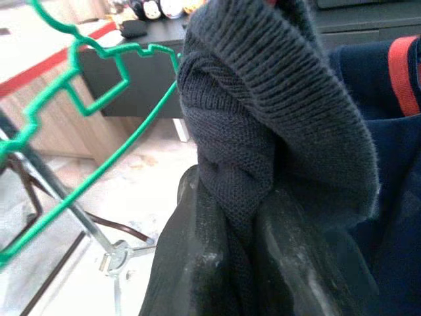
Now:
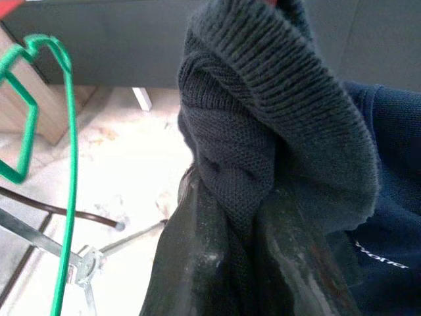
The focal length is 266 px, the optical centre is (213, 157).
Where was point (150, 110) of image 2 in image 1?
[188, 141]
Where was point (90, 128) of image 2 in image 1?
[133, 155]
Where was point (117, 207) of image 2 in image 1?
[150, 225]
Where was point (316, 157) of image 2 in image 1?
on the gripper
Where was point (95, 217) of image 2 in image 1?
[129, 229]
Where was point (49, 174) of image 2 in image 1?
[94, 191]
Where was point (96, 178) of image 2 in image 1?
[133, 197]
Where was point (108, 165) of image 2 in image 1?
[145, 187]
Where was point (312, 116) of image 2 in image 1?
on the gripper
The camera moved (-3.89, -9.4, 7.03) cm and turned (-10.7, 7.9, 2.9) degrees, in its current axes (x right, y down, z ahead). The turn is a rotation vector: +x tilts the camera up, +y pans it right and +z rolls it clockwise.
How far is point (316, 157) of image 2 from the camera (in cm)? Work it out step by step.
Same point in image 1: it moves with the camera, so can't triangulate
Estimated depth ≈ 6.9 cm
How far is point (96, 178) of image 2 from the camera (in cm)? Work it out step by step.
Same point in image 1: (133, 197)
Lens distortion: small
Corrected for the turn = (133, 197) rotated by (10.7, -7.9, -2.9) degrees = (93, 153)
Parallax in y = 153 - 178 = -25 px
Pixels from centre = 153 - 157 = -4 px
Depth = (focal length × move down - pixels from centre × move ahead) / parallax = (266 × (-9.4) - (-4) × 7.03) / (-25) = (-2500.4 - (-28.12)) / (-25) = -2472.28 / (-25) = 98.9 cm
